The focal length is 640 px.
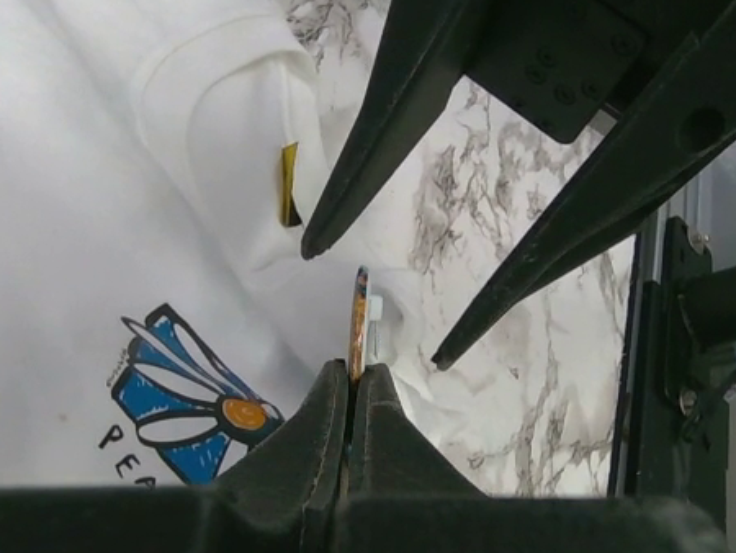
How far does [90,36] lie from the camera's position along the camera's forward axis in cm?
28.8

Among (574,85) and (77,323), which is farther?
(77,323)

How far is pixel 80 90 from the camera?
10.91 inches

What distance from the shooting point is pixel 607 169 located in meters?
0.135

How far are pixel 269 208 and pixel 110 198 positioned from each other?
7.4 centimetres

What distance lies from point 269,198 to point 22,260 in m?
0.114

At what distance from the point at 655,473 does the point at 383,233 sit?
0.288 metres

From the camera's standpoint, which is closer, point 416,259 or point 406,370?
point 406,370

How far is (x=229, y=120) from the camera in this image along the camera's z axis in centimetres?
31.7

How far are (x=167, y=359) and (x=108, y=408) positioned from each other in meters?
0.031

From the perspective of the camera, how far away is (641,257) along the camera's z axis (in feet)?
1.823

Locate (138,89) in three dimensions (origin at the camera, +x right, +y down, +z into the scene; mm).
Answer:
(-104, -85, 295)

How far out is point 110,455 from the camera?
0.787 feet

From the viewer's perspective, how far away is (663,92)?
125 mm

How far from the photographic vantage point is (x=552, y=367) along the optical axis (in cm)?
42.7

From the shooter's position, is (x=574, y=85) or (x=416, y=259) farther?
(x=416, y=259)

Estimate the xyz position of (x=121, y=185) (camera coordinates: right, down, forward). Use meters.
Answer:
(-0.105, -0.038, 0.275)
